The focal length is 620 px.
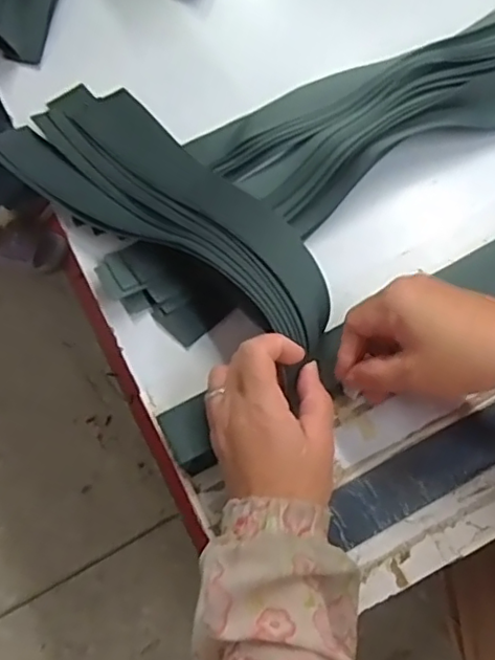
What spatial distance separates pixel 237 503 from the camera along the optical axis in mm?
360

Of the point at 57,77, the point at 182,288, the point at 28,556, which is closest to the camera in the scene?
the point at 182,288

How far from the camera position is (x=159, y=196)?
0.487 meters

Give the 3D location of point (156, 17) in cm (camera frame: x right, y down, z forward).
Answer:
(-8.1, -28.4, 58.6)

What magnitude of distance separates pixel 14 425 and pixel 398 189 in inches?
39.47

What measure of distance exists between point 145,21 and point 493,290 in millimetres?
397

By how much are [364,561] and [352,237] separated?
239mm

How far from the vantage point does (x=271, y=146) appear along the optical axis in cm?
50.0

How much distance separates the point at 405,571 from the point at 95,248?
0.334 m

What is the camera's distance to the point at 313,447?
1.187 feet

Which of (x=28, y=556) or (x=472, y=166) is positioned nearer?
(x=472, y=166)

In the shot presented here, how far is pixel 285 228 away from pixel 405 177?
0.120 metres

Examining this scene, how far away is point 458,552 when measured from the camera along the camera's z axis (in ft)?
1.271

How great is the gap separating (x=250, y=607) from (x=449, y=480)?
16.6cm

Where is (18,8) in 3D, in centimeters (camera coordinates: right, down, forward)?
(-19.4, -27.5, 56.5)

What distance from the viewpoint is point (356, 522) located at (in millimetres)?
405

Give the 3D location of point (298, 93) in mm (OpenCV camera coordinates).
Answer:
(45, -197, 524)

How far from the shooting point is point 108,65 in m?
0.574

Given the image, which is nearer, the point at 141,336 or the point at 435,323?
the point at 435,323

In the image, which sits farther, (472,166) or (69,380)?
(69,380)

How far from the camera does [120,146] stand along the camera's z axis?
0.528 m

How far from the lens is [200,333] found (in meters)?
0.471

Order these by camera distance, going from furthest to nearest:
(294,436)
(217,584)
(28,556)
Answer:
(28,556) → (294,436) → (217,584)
